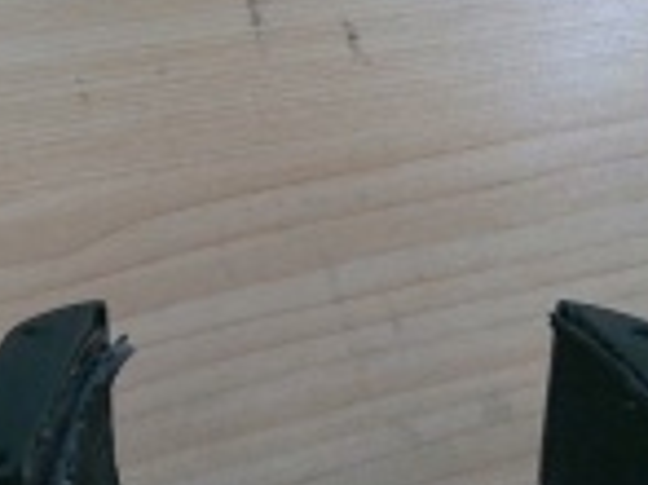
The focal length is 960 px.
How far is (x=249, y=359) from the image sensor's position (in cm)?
16.9

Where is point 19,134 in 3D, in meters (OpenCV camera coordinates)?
(-0.066, -0.023, 0.203)

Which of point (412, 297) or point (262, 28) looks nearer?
point (412, 297)

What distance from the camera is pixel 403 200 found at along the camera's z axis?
7.63 inches

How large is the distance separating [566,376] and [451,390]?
0.07 m

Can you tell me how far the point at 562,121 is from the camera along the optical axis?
8.26 inches

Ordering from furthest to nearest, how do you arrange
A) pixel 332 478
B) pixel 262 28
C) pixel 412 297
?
pixel 262 28 → pixel 412 297 → pixel 332 478

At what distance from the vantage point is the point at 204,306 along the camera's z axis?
0.17 meters

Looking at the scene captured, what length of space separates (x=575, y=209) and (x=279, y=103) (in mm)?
66

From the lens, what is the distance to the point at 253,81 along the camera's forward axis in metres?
0.21

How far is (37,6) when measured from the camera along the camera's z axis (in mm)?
231

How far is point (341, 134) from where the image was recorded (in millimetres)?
206

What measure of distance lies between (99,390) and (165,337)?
0.08 m

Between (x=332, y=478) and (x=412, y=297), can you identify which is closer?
(x=332, y=478)

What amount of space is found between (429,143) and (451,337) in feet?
0.16

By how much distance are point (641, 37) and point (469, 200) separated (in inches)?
2.61

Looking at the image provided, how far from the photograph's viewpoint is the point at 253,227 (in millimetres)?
188

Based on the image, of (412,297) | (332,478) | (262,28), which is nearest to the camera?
(332,478)

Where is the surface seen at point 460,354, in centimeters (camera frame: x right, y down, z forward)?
(2.4, 2.0, 17.1)

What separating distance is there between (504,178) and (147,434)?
3.52 inches

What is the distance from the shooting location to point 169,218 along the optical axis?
0.19m

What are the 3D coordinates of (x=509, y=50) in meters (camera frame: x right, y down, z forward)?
(0.041, -0.043, 0.224)
